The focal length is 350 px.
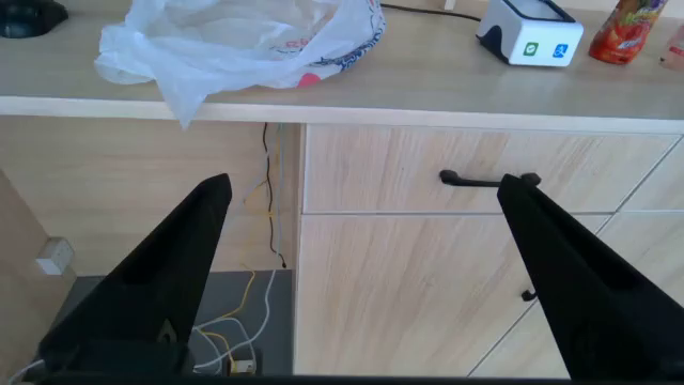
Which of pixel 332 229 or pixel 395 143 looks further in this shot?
pixel 332 229

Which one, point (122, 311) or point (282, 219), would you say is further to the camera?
point (282, 219)

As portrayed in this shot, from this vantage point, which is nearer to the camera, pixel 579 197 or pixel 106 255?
pixel 579 197

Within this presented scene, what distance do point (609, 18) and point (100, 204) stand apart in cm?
124.8

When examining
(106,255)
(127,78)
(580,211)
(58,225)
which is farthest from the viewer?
(106,255)

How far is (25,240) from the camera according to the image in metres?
0.977

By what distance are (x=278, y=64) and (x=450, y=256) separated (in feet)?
1.272

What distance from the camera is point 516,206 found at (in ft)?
0.405

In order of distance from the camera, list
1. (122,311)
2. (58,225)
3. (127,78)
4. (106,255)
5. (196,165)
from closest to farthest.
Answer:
(122,311)
(127,78)
(196,165)
(58,225)
(106,255)

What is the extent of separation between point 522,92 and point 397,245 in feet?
0.856

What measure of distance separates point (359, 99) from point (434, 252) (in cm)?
28.3

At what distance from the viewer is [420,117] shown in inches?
14.73

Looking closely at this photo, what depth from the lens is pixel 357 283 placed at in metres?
0.580

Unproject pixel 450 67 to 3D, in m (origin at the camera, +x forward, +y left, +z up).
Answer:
(0.467, -0.143, 0.174)

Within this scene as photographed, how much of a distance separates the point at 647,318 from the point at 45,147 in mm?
1146

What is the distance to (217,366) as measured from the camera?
107.2 cm

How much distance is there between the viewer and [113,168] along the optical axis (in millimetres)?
940

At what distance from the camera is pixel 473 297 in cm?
65.1

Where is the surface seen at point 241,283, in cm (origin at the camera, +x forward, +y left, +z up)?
(124.6, 36.1, -30.2)

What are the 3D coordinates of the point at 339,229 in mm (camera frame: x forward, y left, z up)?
(484, 5, -42)

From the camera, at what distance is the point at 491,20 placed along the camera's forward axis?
1.723 ft

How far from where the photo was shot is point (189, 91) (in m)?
0.293

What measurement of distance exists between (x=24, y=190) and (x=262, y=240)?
660 mm
